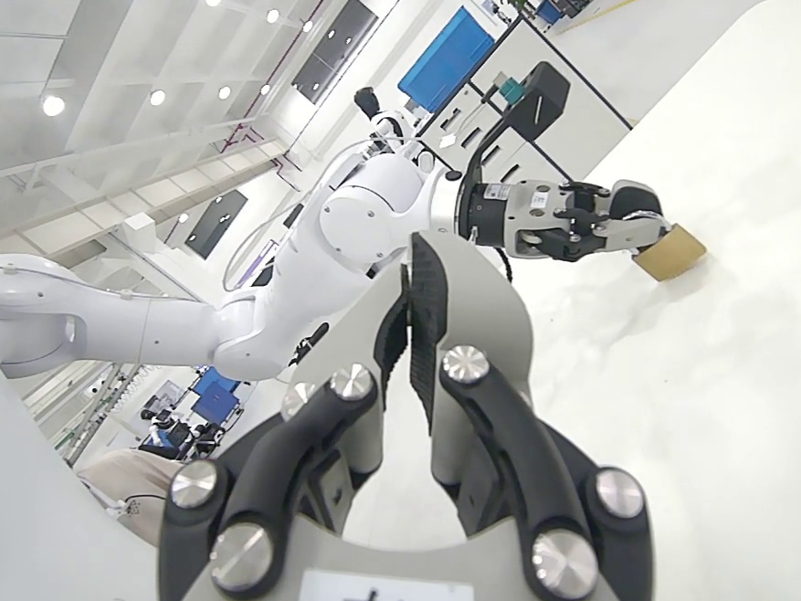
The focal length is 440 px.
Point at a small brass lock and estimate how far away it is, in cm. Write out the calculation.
Position in the image: (671, 250)
Opposite edges: (649, 274), (693, 237)
Apparent size = sqrt((693 - 649)^2 + (274 - 237)^2) = 57 px
Real size ≈ 4.3 cm
Distance from the camera = focal length * real size / apparent size = 440 * 4.3 / 57 = 33.2 cm
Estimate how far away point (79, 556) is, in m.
0.33
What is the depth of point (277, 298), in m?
0.49
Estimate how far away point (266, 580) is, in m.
0.05
